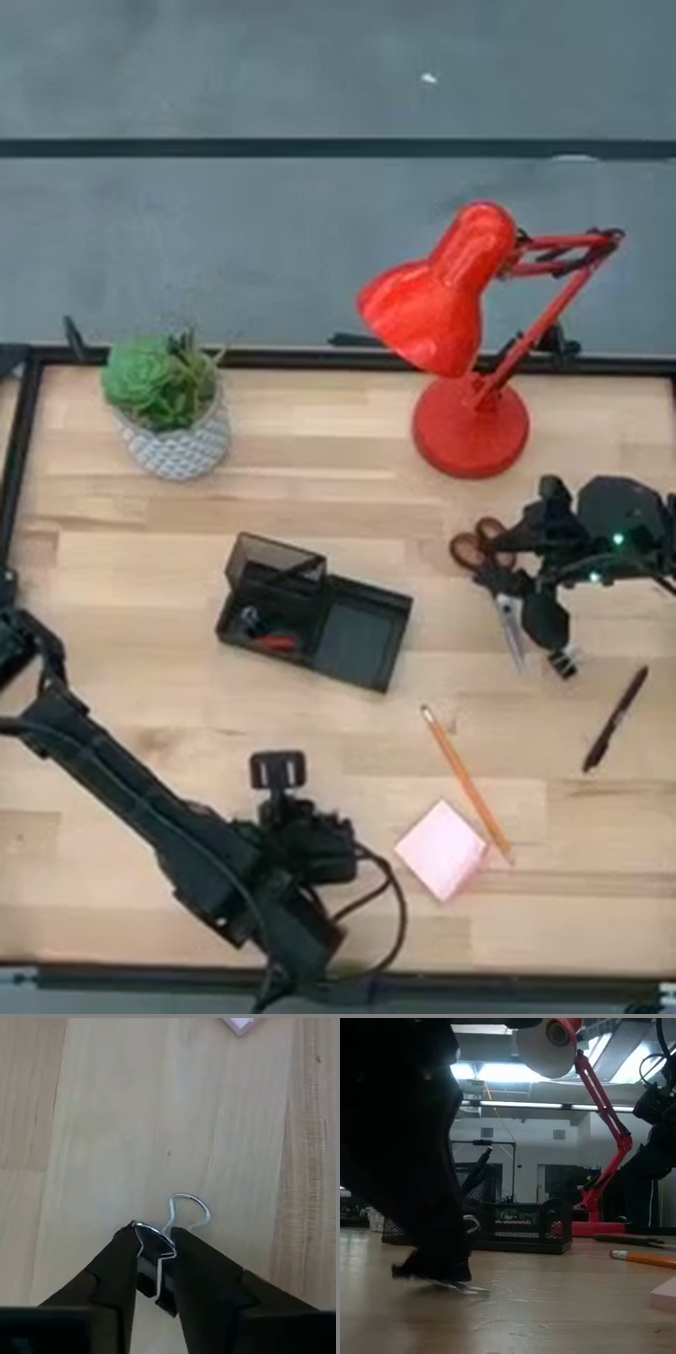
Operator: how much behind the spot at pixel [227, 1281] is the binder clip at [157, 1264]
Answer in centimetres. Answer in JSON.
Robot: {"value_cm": 4.6}
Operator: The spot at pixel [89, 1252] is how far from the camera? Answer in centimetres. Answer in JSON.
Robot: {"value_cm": 12.7}
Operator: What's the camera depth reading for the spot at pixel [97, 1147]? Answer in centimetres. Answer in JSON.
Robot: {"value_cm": 13.1}
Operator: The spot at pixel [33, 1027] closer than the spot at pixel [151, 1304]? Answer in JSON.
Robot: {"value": false}
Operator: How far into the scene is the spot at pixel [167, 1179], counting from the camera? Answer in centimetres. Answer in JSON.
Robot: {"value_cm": 12.4}
